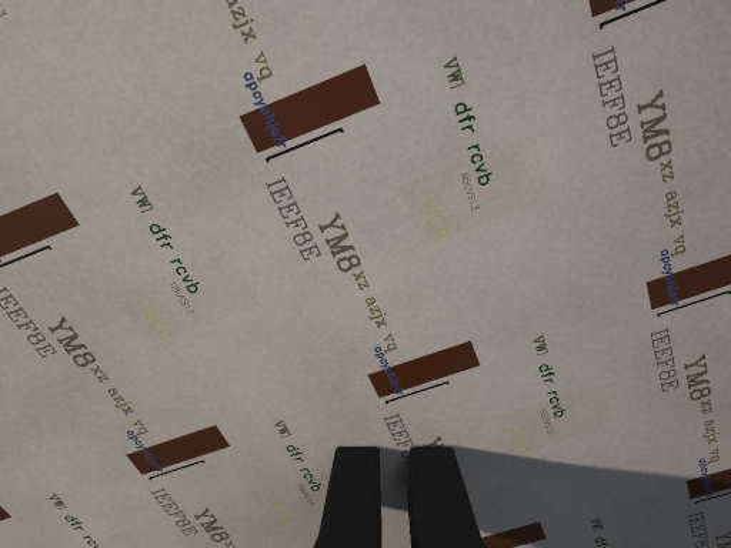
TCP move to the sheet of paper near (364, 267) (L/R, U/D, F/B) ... Left by 1 centimeter, then up by 5 centimeters, then back by 0 centimeters
